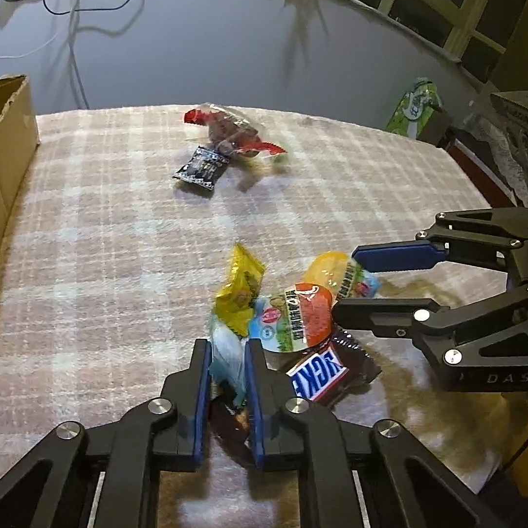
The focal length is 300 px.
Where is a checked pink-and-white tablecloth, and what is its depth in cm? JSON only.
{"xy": [97, 219], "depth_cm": 17.2}
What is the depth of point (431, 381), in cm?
15.1
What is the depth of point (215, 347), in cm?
11.9
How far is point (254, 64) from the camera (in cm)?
59.6
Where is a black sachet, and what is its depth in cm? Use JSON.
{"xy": [199, 171], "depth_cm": 20.2}
